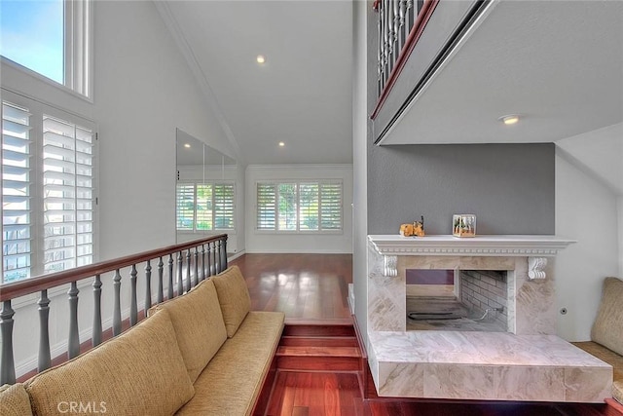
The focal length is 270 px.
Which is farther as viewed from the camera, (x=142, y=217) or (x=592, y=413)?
(x=142, y=217)

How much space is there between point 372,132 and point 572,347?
2.14 m

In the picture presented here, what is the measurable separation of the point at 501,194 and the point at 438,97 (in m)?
1.36

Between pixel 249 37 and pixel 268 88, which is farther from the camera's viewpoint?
pixel 268 88

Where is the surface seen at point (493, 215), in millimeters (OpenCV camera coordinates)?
(1520, 65, 2240)

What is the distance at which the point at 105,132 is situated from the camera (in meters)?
2.60

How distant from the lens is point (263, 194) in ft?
22.9

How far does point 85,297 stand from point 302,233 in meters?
4.86

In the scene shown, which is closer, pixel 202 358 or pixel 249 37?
pixel 202 358

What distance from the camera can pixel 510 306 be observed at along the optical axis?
2.15 meters

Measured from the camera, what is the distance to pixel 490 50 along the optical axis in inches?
36.7

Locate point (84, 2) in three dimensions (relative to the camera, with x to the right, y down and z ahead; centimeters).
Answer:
(-200, -180, 235)

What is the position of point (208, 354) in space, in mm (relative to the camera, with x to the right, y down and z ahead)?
(-665, 945, 1731)

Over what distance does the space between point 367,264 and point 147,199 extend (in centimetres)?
262

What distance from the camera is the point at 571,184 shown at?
223 cm

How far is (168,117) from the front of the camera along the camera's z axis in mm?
3564

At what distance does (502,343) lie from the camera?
6.45ft

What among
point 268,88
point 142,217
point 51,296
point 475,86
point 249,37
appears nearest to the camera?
point 475,86

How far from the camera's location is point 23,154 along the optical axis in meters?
1.88

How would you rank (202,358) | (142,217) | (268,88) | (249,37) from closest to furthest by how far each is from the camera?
(202,358) < (142,217) < (249,37) < (268,88)

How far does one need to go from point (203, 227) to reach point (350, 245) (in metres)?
3.69

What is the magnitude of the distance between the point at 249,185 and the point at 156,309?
5584 millimetres

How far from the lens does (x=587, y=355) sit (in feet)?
5.96
